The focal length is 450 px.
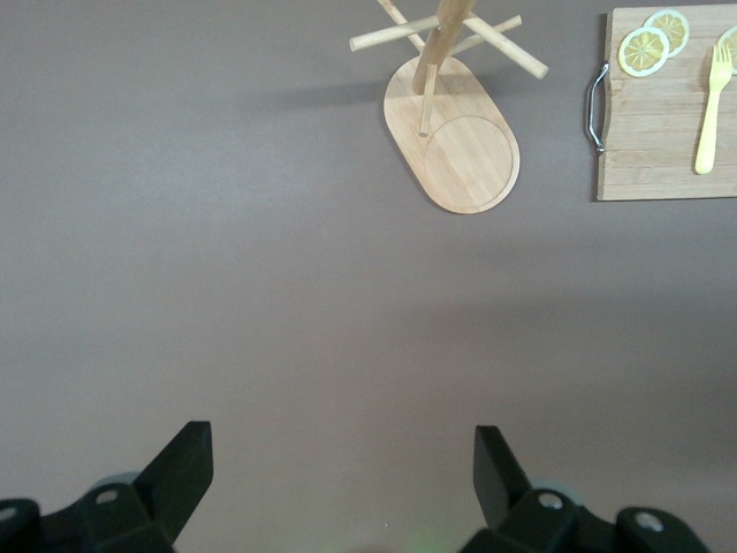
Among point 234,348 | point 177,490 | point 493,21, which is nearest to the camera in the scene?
point 177,490

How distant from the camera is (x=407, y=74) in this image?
1.879 ft

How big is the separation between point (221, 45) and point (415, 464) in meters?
0.649

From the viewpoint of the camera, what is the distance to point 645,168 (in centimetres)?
58.9

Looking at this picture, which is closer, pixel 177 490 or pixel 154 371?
pixel 177 490

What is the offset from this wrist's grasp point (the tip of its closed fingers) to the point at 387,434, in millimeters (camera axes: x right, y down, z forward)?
(34, 168, 505)

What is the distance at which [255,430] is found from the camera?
0.667m

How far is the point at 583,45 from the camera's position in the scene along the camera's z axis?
57.7cm

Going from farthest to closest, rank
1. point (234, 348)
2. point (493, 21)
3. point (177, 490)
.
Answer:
point (234, 348) > point (493, 21) > point (177, 490)

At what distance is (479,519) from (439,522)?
0.208 ft

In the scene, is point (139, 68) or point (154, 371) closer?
point (139, 68)

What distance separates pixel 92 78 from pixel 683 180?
2.602ft

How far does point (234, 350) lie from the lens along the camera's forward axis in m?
0.645

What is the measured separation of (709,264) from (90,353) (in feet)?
2.948

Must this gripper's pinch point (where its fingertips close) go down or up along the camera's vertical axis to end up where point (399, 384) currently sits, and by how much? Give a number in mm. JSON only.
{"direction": "down", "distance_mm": 89}

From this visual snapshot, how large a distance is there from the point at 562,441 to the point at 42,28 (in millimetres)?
916

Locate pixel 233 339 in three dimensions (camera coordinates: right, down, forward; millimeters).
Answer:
(-200, 83, 642)

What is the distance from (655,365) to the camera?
2.142ft

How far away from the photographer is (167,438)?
0.669 meters

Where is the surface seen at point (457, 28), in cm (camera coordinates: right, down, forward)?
(6.9, -20.5, 35.8)

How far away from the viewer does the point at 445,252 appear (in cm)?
62.2

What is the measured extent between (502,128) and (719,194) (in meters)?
0.307

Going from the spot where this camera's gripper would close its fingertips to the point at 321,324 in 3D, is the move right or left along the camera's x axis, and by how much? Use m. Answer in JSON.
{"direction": "left", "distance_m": 0.061}

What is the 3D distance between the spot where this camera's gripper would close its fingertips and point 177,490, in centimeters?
5.9

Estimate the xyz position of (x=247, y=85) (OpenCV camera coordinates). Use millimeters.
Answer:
(-164, -256, 582)

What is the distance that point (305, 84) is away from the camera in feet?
1.912

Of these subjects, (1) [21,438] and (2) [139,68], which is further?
(1) [21,438]
